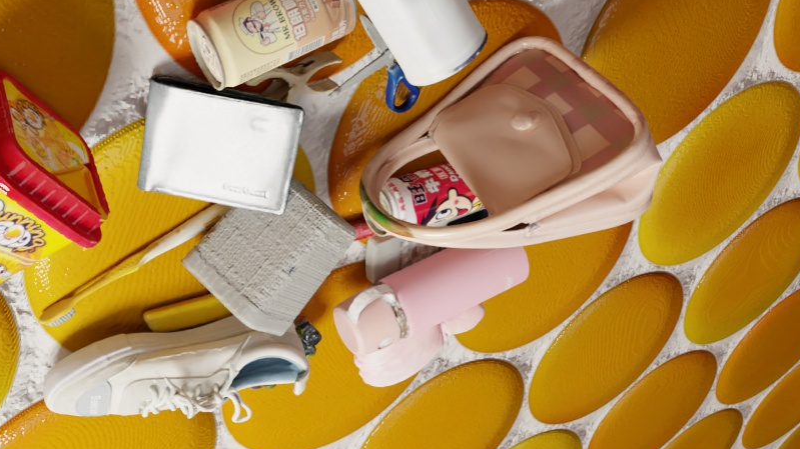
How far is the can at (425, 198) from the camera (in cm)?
87.9
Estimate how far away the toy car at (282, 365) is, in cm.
91.9
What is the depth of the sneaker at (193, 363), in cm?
82.1
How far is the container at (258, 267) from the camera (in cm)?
78.2
